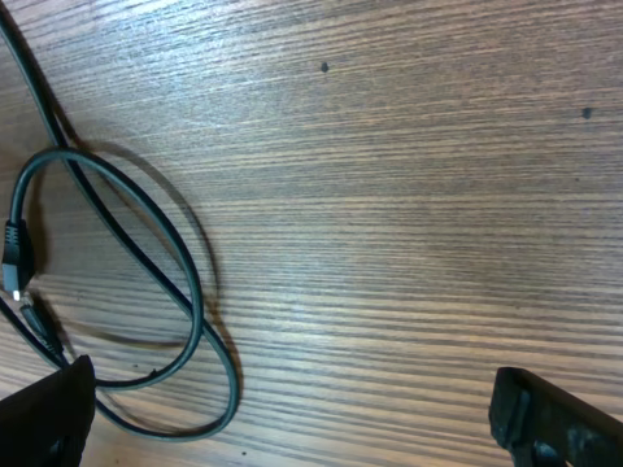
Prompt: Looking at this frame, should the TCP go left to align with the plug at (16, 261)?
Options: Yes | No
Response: Yes

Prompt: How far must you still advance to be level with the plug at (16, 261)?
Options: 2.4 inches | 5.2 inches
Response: 5.2 inches

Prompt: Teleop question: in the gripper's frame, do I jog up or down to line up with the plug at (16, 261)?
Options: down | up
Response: down

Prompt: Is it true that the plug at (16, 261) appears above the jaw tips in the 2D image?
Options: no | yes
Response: yes

